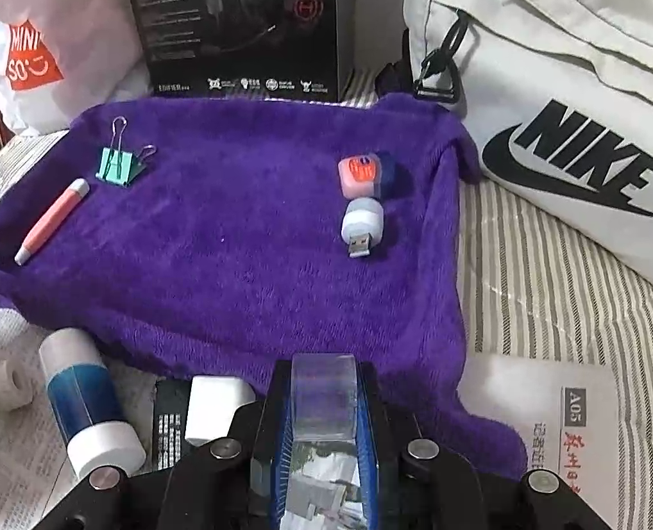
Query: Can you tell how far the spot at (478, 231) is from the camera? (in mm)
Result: 246 mm.
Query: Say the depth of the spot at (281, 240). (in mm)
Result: 239 mm.
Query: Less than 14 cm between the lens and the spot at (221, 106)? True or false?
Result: False.
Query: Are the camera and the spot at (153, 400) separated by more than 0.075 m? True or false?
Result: True.
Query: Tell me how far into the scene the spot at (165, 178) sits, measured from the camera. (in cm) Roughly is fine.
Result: 29 cm.
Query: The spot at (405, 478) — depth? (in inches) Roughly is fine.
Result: 3 in.
